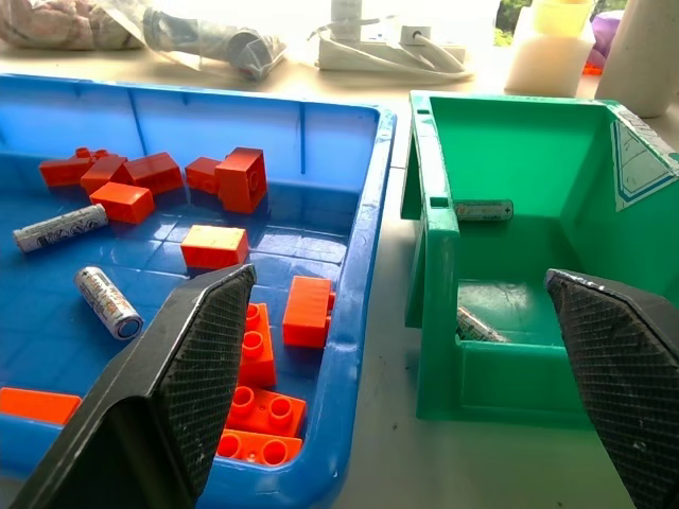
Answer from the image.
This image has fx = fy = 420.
- Is the battery at (480,326) nearer than 40 cm to the camera or not? Return a boolean.
- True
- Is the spot at pixel (340,433) nearer than 20 cm to the camera or not? Return a boolean.
- True
- Is the spot at pixel (650,313) nearer than 10 cm to the camera or not? Return a boolean.
- True
- Is the spot at pixel (214,285) nearer than 3.9 cm to the camera or not? Return a boolean.
- False
